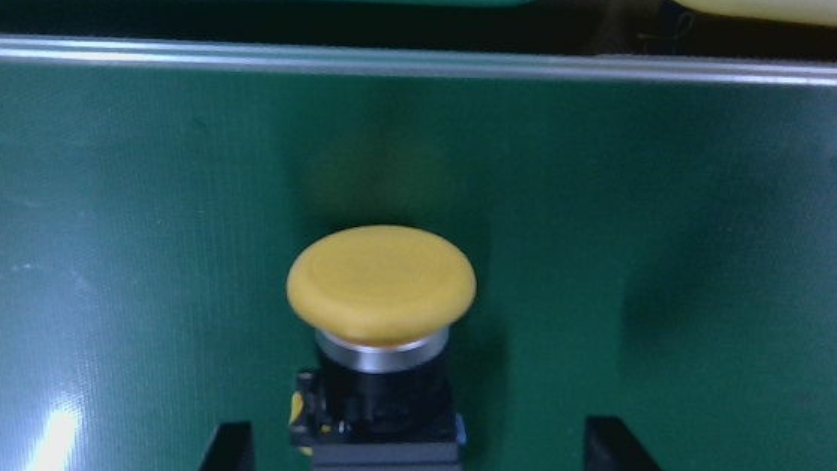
For the jaws to point directly at the yellow button near [377, 286], the camera frame direction is up.
The left-right offset of the yellow button near [377, 286] with respect to the end effector is 0.009 m left.
